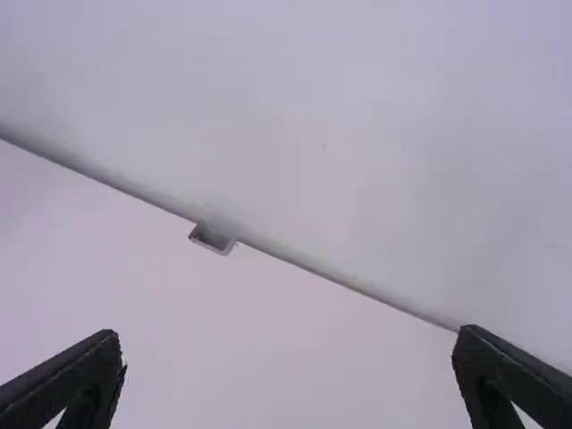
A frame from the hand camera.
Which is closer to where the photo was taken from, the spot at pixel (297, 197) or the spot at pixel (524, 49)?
The spot at pixel (524, 49).
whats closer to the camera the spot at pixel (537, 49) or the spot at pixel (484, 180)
The spot at pixel (537, 49).
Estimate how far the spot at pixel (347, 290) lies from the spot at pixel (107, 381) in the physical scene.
~43.1 cm.
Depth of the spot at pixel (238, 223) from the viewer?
~52.7 cm.
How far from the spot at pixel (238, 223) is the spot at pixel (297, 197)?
~12.4 cm.
